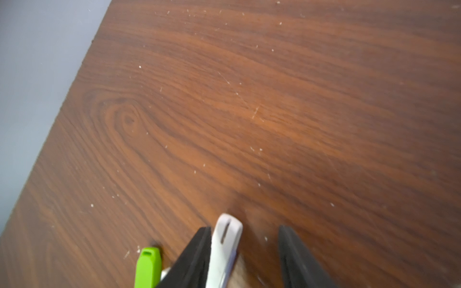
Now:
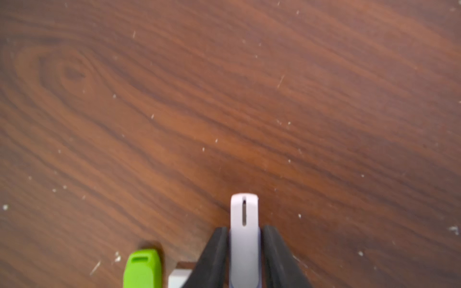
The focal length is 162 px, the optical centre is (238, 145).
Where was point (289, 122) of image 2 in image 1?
[261, 149]
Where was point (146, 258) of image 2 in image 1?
[150, 254]
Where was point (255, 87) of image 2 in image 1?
[235, 119]
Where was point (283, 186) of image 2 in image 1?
[252, 208]
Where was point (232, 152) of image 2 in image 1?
[214, 175]
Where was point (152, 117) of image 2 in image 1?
[166, 147]
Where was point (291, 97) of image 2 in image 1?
[264, 126]
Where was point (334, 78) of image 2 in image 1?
[305, 105]
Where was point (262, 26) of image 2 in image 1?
[243, 68]
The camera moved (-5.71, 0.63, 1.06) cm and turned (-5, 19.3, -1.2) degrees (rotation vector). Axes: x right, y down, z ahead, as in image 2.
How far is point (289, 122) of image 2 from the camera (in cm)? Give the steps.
Match in image 1: (261, 149)
Lens distortion: small
With the camera's turn undone = (261, 149) rotated by (5, -19.3, 1.2) degrees = (206, 135)
Shift in x = 206 - 289 = -83 px
Pixels from centre = 206 - 238 = -32 px
Depth = (focal length * move right - pixels from centre * move ahead) / shift = (162 * (-5.71) - (-32) * 1.06) / (-83) = (-925.02 - (-33.92)) / (-83) = -891.1 / (-83) = 10.7 cm
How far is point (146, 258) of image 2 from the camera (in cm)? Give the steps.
Match in image 1: (150, 254)
Lens distortion: small, but non-square pixels can throw off triangulation
Depth ≈ 9.5 cm
